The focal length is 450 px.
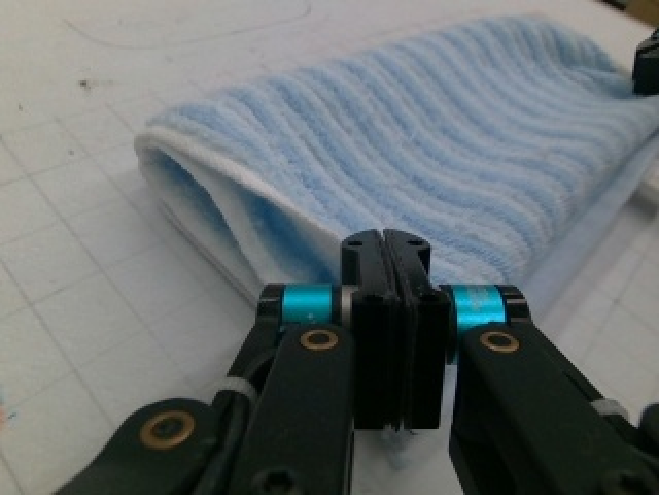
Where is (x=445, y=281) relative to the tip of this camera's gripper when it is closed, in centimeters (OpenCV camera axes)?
(1.8, 0.1, 0.2)

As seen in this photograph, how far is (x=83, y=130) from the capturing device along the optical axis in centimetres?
16.7

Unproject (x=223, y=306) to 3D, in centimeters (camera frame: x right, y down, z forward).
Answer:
(-3.1, 1.7, 13.1)

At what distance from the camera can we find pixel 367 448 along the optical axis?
115mm

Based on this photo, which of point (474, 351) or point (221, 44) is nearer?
point (474, 351)

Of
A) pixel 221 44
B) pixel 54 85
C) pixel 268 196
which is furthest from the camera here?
pixel 221 44

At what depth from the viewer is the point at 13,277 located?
12.4 cm

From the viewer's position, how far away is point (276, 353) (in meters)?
0.067

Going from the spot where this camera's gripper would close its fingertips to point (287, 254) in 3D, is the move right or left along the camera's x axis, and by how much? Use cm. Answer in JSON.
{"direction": "left", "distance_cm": 2.3}

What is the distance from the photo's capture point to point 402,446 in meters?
0.117

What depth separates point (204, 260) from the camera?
140 mm

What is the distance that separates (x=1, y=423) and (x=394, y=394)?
8.9 centimetres

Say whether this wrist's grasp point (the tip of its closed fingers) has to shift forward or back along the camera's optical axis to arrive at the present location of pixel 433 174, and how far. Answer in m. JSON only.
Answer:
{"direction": "forward", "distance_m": 0.058}

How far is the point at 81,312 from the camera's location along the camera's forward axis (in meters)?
0.122

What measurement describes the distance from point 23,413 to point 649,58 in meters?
0.300

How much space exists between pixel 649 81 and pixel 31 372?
297 mm

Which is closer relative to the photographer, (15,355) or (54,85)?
(15,355)

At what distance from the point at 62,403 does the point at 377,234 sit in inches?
3.33

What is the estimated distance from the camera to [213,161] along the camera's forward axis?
0.363 feet

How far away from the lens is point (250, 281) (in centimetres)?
12.0

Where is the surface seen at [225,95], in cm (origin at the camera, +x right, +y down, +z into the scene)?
(-3.2, -4.7, 14.0)

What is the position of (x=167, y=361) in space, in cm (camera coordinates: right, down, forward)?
(-4.2, 3.0, 11.8)

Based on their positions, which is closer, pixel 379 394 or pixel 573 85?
pixel 379 394

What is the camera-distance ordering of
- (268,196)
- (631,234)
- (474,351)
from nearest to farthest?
(474,351) < (268,196) < (631,234)

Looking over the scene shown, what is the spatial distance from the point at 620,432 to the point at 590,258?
0.143 m

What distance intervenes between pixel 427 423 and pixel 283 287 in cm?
3.7

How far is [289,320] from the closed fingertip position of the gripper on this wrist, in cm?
3.6
